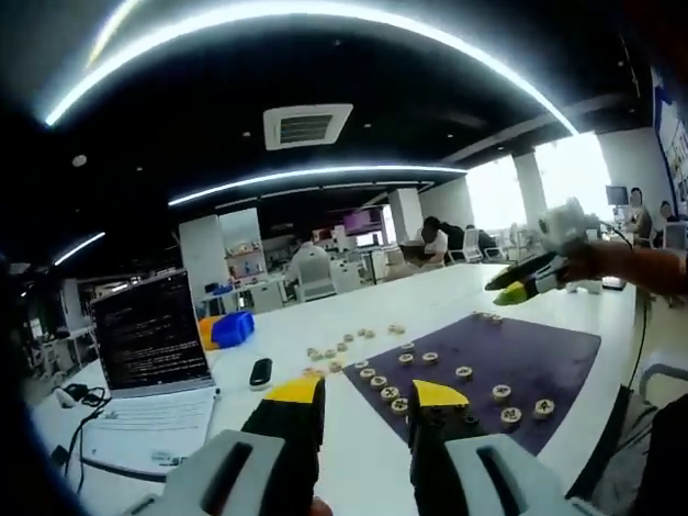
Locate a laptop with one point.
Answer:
(150, 335)

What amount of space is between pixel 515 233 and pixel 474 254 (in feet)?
4.931

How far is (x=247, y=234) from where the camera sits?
3921 mm

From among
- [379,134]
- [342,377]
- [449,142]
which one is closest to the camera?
[342,377]

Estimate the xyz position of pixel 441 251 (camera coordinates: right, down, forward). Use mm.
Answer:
(1138, -84, 2547)

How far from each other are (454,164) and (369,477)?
596.6 centimetres

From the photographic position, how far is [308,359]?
0.489m

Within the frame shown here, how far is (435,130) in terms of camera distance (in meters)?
3.271

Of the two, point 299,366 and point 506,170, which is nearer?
point 299,366

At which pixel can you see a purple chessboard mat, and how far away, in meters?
[540, 351], 0.268 meters

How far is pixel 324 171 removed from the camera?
14.118 ft

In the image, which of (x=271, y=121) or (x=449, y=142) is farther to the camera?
(x=449, y=142)

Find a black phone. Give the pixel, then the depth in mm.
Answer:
(260,371), 425 mm

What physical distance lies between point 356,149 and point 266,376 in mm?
4003

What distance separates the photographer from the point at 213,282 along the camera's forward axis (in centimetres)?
457.3

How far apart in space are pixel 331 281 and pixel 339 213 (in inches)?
139.08

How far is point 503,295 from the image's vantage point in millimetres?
261

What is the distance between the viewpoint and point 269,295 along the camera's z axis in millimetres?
3036

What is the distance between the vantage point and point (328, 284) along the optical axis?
2917 millimetres

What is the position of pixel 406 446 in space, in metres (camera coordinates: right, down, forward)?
(0.068, 0.211, 0.191)
